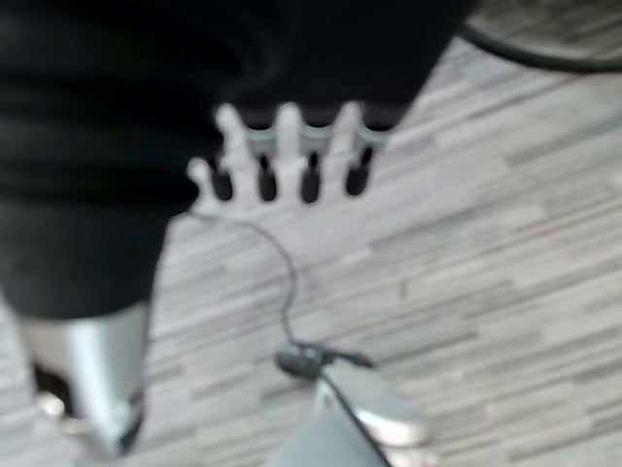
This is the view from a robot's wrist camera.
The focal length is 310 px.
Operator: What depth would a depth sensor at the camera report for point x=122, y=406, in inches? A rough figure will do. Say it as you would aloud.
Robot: Seven inches.
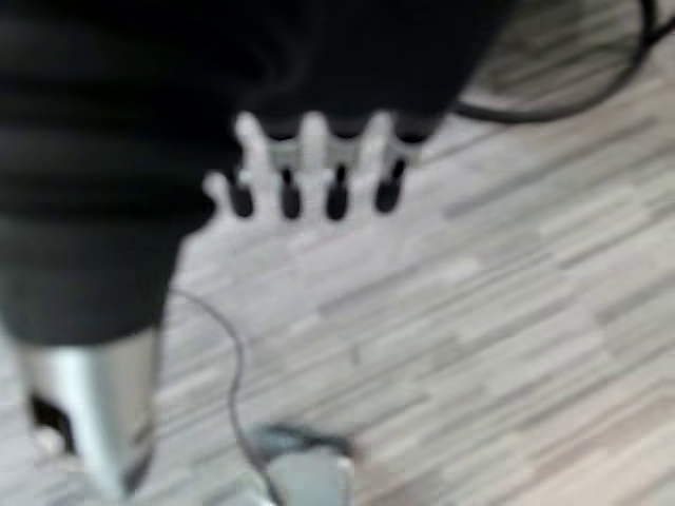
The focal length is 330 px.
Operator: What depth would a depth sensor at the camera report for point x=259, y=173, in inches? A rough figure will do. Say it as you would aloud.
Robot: Twenty-five inches.
